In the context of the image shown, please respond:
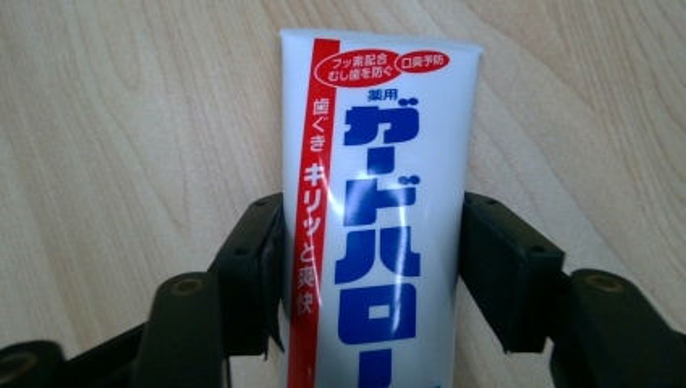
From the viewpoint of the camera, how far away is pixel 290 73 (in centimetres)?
8.6

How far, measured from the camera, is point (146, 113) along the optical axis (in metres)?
0.113

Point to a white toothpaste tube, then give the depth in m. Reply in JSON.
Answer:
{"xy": [381, 201], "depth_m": 0.080}

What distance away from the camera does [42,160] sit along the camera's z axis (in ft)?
0.368

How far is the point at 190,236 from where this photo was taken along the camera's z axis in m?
0.110

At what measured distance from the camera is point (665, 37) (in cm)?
11.3

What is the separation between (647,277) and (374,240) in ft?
0.306

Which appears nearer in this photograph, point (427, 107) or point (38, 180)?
point (427, 107)

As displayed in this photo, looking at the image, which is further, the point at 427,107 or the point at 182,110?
the point at 182,110

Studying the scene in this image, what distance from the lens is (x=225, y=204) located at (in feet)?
0.363

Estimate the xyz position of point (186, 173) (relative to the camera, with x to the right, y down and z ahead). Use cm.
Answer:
(-4.9, -0.6, 11.1)

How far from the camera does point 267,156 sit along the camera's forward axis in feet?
0.366

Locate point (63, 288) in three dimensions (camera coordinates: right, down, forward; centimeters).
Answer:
(-8.7, 3.0, 10.9)

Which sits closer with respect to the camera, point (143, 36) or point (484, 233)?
point (484, 233)

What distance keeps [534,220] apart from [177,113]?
11.8 cm

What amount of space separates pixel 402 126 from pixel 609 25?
0.089m

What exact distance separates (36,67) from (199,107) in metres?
0.056

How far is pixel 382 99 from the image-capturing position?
0.082 metres
